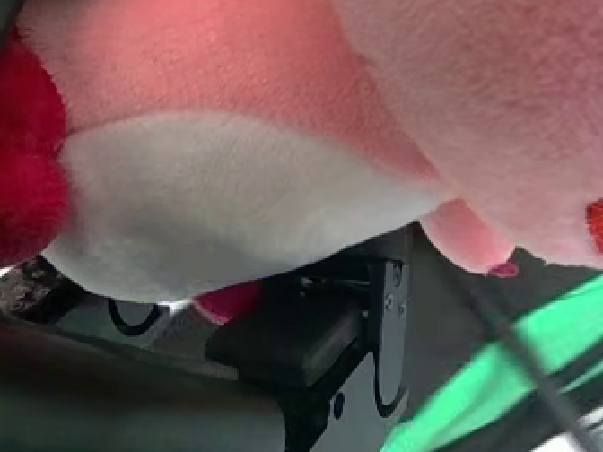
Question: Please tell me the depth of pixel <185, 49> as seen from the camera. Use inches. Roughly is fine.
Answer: 3

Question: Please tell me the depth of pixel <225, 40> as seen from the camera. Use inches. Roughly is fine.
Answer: 3

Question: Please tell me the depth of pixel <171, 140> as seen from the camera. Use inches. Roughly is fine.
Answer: 3

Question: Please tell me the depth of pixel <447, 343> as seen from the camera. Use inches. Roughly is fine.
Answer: 30

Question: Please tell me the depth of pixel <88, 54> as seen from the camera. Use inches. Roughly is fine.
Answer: 3

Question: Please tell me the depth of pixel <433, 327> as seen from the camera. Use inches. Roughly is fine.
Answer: 30

